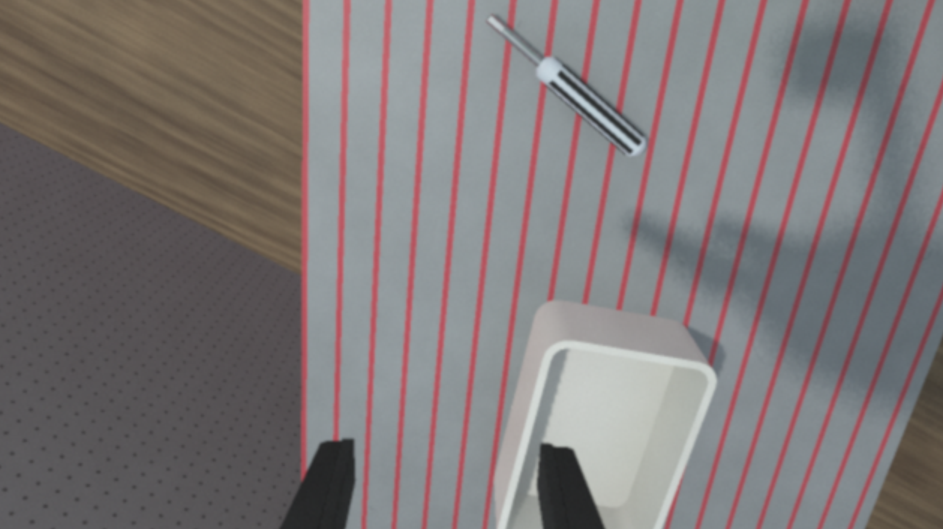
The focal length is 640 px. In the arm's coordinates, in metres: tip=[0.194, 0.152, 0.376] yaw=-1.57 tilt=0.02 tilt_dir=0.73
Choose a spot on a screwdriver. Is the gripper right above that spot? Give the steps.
Screwdriver: at (577, 95)
Where the gripper would land: (464, 140)
Error right in the picture ≈ 0.061 m
Error up in the picture ≈ 0.031 m
Picture right, in the arm's axes = (cos(yaw), sin(yaw)) = (cos(-1.57), sin(-1.57)) = (0.001, -1.000)
Picture up, in the arm's axes = (-sin(yaw), cos(yaw)) = (1.000, 0.001)
Move = error right * picture right + error up * picture up = 0.061 * (0.001, -1.000) + 0.031 * (1.000, 0.001) = (0.031, -0.061) m
Goal = tip + move = (0.194, 0.152) + (0.031, -0.061) = (0.225, 0.091) m
Length of the move = sqrt(0.031^2 + (-0.061)^2) = 0.068 m
Lined up (within 0.02 m)? 0.068 >= 0.02, so no
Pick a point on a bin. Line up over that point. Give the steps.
Bin: at (603, 421)
Where the gripper would land: (464, 140)
Error right in the picture ≈ 0.103 m
Error up in the picture ≈ -0.191 m
Picture right, in the arm's axes = (cos(yaw), sin(yaw)) = (cos(-1.57), sin(-1.57)) = (0.001, -1.000)
Picture up, in the arm's axes = (-sin(yaw), cos(yaw)) = (1.000, 0.001)
Move = error right * picture right + error up * picture up = 0.103 * (0.001, -1.000) + (-0.191) * (1.000, 0.001) = (-0.191, -0.103) m
Goal = tip + move = (0.194, 0.152) + (-0.191, -0.103) = (0.003, 0.049) m
Length of the move = sqrt((-0.191)^2 + (-0.103)^2) = 0.217 m
Already lined up (within 0.02 m)? 0.217 >= 0.02, so no
